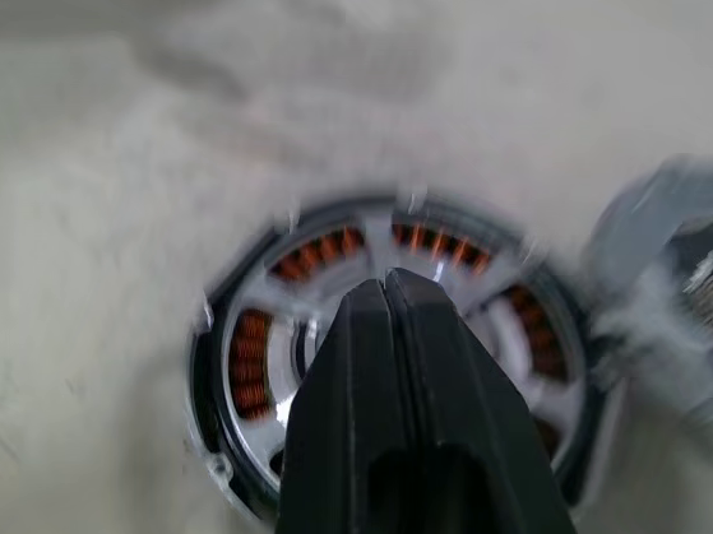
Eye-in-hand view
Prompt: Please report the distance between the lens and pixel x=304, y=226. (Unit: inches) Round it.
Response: 5 inches.

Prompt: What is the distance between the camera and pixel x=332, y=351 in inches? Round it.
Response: 3 inches.

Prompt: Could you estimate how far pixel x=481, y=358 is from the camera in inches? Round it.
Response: 3 inches.

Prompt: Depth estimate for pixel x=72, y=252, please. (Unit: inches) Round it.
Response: 6 inches.

